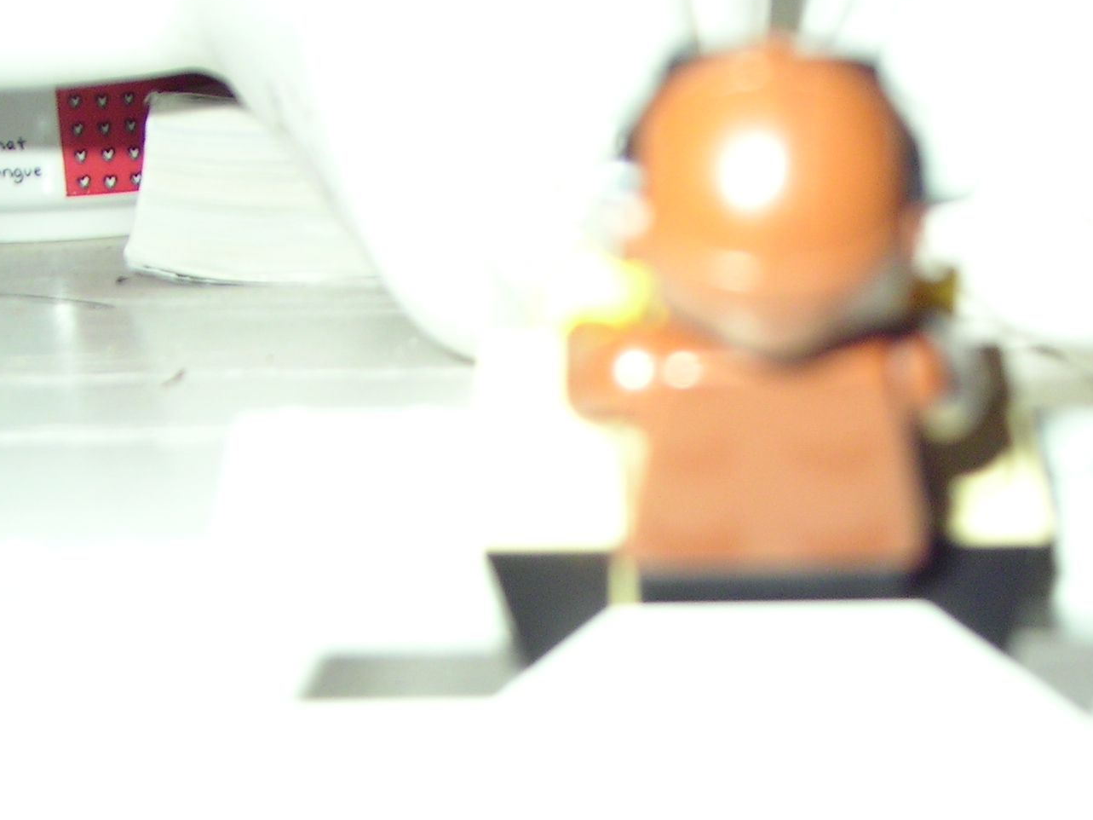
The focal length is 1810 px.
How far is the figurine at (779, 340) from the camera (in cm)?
9.6
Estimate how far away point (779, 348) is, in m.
0.086
